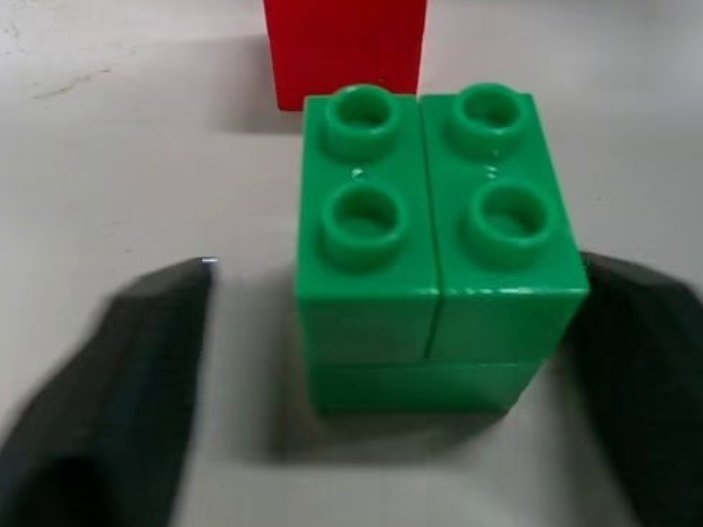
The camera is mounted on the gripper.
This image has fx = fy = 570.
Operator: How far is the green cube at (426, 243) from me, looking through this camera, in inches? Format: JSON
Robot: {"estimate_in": 2.7}
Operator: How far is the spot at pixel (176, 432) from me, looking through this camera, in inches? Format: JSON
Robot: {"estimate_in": 3.1}
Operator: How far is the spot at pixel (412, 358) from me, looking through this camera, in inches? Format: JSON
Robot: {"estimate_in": 3.0}
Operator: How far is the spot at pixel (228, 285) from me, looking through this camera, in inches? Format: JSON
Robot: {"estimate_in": 4.0}
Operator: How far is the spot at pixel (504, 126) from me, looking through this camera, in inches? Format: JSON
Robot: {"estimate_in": 3.2}
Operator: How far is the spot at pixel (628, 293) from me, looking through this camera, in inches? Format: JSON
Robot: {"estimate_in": 3.2}
